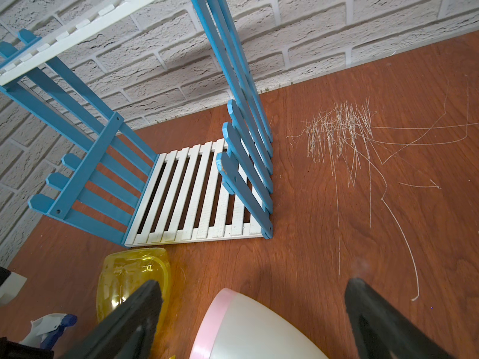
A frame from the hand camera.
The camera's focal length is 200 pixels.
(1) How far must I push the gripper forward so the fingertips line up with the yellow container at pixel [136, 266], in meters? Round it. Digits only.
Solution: 0.14
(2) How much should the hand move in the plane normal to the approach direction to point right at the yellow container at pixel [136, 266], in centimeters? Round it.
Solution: left: 17, down: 15
